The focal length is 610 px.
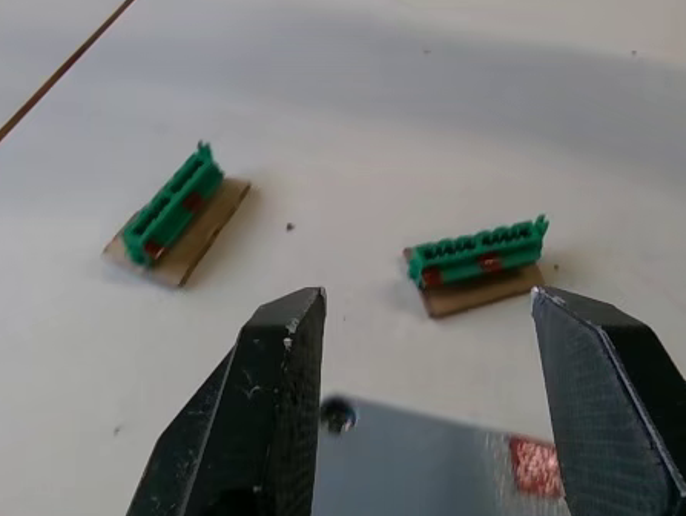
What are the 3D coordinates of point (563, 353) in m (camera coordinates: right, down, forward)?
(0.032, 0.014, 0.085)

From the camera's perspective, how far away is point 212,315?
197mm

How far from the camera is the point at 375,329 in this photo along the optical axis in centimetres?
19.6

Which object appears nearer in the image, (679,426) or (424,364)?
(679,426)

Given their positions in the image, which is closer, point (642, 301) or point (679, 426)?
point (679, 426)

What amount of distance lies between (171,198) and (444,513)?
0.14 m

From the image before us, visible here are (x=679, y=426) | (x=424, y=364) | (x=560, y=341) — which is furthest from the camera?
(x=424, y=364)

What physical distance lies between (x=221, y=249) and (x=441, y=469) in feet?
0.41

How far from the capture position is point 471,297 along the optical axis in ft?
0.66

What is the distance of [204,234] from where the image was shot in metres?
0.21

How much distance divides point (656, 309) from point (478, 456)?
0.391 ft

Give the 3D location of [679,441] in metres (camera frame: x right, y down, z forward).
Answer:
(0.034, 0.019, 0.060)

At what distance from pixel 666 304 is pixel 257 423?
0.606 feet

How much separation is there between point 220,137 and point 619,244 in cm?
16.2

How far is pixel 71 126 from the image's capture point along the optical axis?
25.1cm

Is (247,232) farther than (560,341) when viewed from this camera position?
Yes

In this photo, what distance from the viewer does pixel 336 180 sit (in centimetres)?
23.7

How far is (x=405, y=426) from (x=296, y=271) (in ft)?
0.32

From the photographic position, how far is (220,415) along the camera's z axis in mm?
66

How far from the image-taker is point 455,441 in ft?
0.39

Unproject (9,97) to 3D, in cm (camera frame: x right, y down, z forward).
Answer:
(-14.1, -6.8, 26.1)

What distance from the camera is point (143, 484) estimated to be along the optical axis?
6.3 cm

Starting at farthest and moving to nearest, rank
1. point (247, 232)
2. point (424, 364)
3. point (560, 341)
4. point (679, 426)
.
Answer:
point (247, 232) > point (424, 364) > point (560, 341) > point (679, 426)
